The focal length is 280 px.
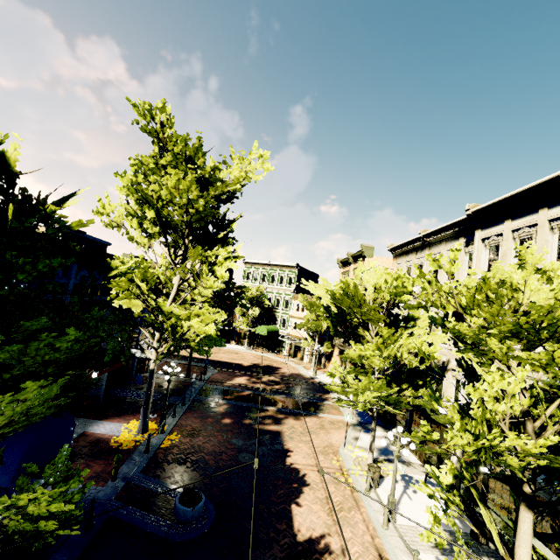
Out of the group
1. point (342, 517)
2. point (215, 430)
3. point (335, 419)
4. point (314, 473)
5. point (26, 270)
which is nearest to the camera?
point (26, 270)

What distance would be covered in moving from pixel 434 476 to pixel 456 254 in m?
6.17

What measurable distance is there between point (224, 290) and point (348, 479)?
1142cm

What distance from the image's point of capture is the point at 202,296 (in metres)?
25.0

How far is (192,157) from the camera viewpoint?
13.2 m

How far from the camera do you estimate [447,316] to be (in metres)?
6.86

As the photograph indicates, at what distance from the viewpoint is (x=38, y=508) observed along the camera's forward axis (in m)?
5.22

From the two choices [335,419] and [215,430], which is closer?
[215,430]

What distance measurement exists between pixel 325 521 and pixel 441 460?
7825 mm

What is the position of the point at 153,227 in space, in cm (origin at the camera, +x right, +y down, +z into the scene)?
(-657, -275, 1455)

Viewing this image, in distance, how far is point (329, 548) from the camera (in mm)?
9812

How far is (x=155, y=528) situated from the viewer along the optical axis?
9359 mm

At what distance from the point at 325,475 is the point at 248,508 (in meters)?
4.70

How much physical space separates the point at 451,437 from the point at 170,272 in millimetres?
15237

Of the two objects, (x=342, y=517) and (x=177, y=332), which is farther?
(x=177, y=332)

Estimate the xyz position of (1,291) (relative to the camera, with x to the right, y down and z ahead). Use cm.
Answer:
(-506, 21, 508)

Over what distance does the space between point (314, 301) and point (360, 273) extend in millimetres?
17432

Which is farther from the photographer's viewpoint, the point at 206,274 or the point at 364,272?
the point at 364,272

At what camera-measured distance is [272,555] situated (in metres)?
9.20

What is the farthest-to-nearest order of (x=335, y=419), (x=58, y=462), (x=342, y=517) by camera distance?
1. (x=335, y=419)
2. (x=342, y=517)
3. (x=58, y=462)

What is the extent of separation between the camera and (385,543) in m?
10.2

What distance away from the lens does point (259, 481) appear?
12797 mm

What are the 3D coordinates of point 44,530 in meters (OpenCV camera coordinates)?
(-4.64, 4.93, 5.51)
